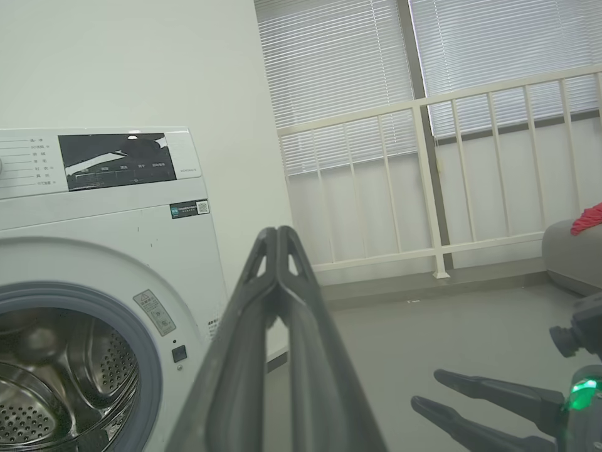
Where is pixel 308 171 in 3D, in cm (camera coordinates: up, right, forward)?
(32.9, 4.3, 186.7)

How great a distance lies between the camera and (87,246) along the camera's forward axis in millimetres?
416

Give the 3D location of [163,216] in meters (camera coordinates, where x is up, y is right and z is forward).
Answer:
(0.015, -0.217, 0.472)

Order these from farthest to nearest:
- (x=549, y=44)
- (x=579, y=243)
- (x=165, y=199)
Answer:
(x=549, y=44) > (x=579, y=243) > (x=165, y=199)

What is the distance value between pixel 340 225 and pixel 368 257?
0.842 feet

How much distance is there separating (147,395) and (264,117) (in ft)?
3.407

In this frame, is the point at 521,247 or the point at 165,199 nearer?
the point at 165,199

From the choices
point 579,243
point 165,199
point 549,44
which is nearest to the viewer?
point 165,199

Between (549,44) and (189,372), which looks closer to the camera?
(189,372)

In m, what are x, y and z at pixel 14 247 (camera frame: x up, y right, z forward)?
(-0.028, -0.367, 0.363)

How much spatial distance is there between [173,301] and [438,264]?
1692 mm

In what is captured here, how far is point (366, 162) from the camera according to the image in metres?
1.813

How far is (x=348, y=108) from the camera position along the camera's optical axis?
1723 millimetres

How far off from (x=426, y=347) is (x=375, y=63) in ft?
4.668

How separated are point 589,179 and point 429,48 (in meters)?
1.088

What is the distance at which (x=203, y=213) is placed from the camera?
1.686 feet

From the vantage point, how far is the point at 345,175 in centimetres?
185.2

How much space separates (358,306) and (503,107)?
132.1 cm

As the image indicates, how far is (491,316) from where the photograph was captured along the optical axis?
1425 millimetres

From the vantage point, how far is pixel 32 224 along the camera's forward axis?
0.368 meters

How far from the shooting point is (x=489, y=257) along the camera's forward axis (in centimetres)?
182.2

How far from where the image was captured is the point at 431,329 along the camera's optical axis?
4.609 feet
